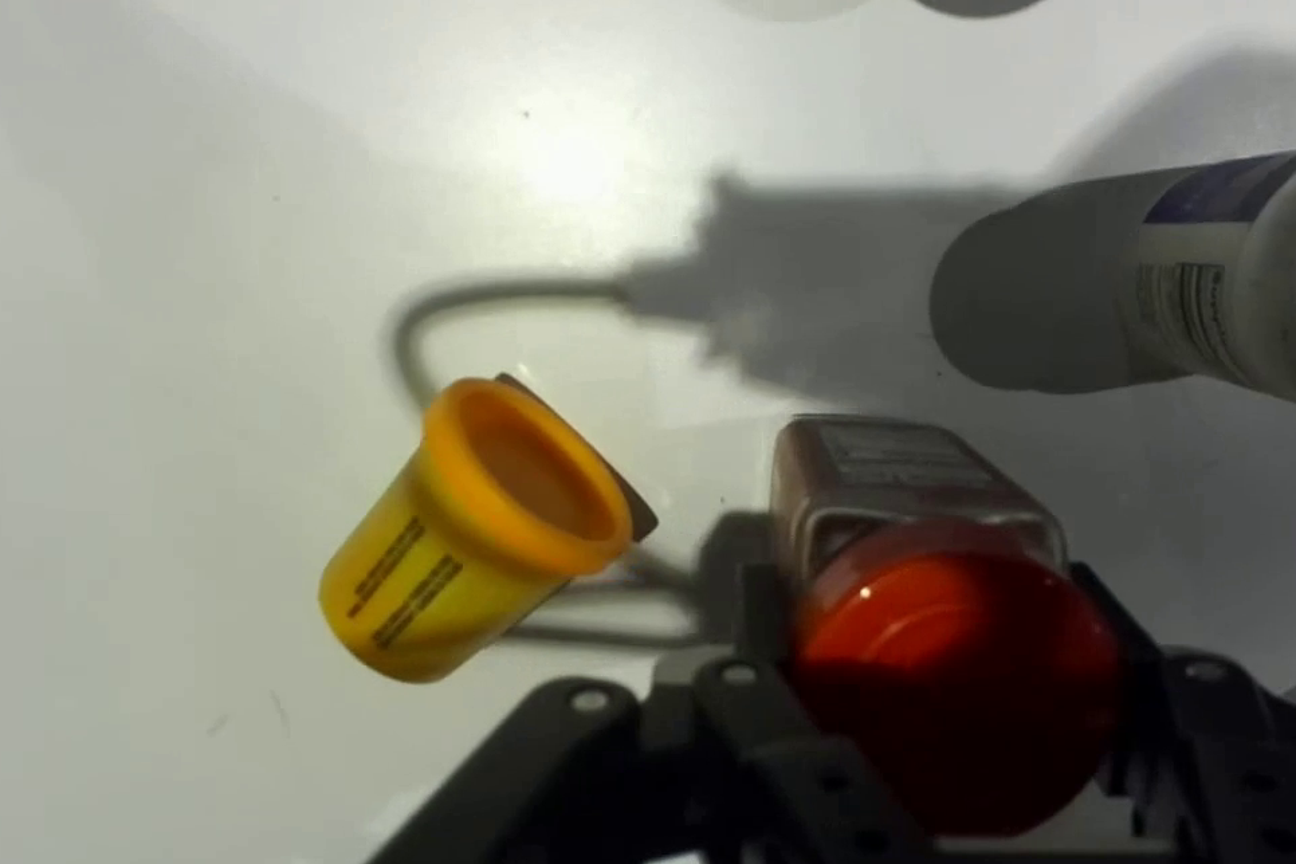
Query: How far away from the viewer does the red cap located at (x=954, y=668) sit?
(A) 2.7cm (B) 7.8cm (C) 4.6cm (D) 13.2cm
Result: (D)
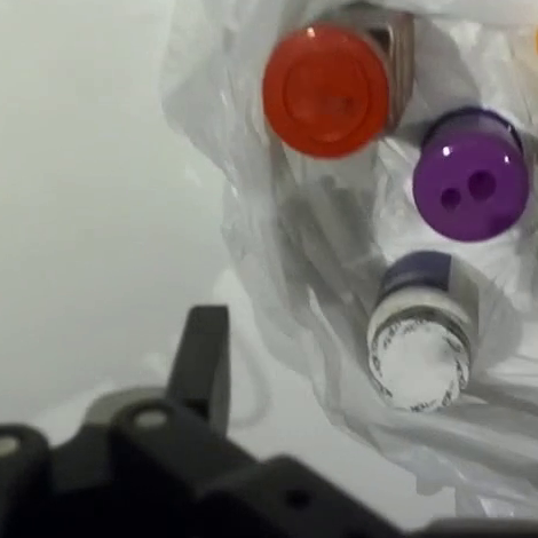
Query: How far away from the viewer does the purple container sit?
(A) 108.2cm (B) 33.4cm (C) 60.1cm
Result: (B)
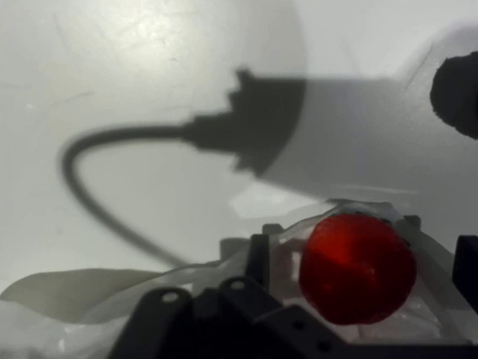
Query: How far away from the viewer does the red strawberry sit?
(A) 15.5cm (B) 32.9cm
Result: (A)
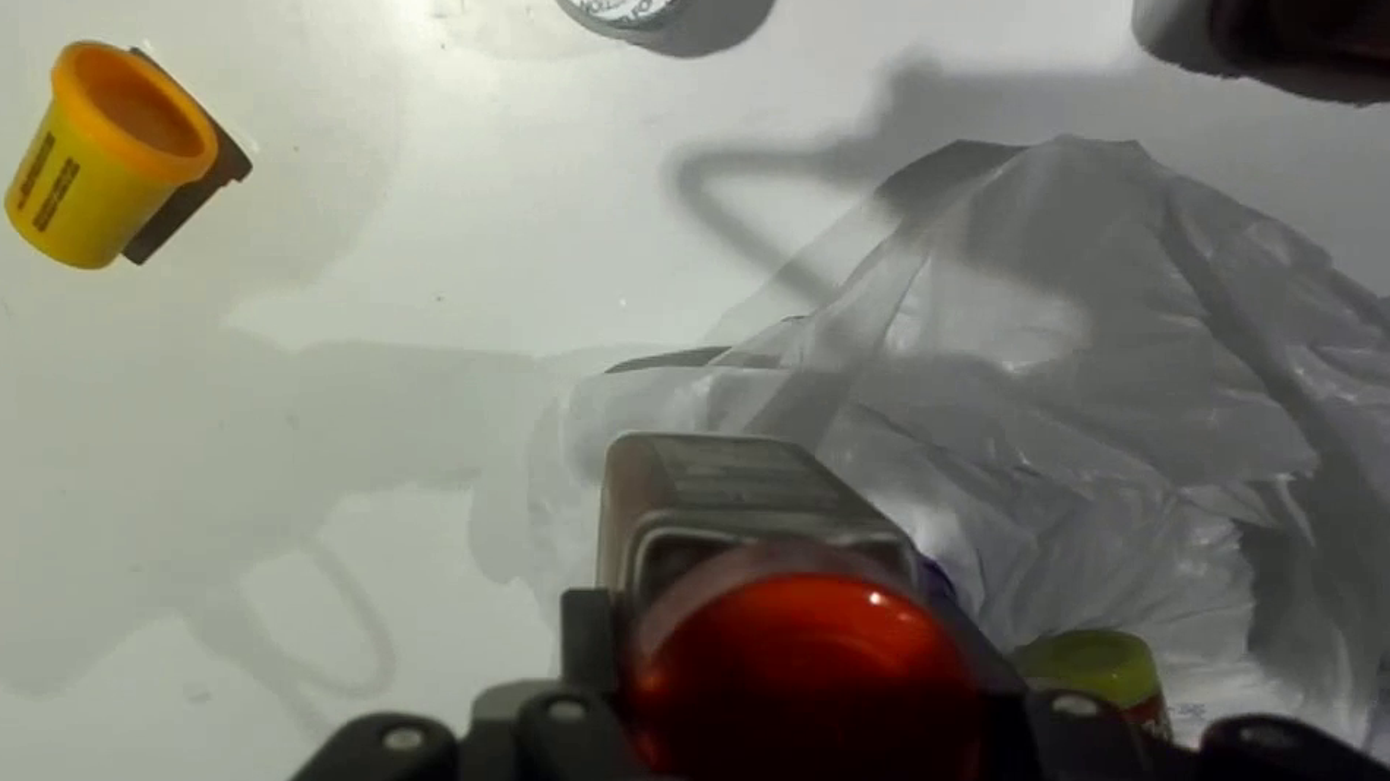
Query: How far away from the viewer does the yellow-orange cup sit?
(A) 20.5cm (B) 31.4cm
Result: (B)
